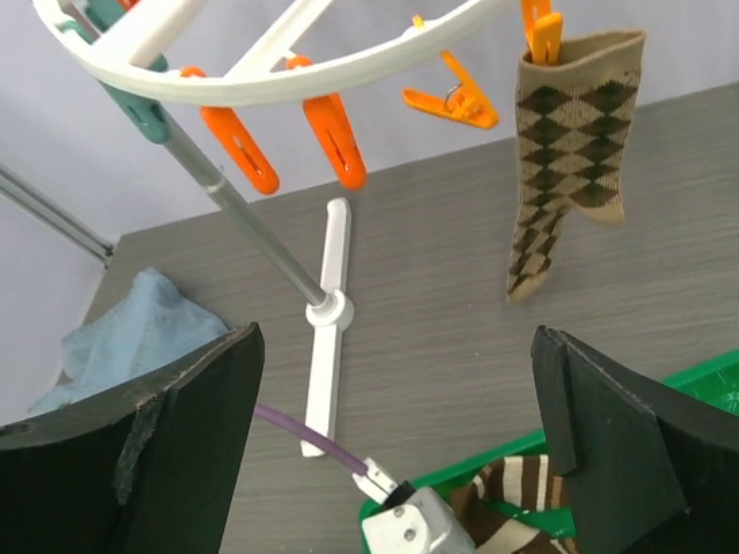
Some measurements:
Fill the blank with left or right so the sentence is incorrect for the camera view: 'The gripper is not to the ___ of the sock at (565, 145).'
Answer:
Left.
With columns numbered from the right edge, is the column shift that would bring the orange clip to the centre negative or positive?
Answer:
Positive.
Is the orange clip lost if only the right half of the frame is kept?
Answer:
No.
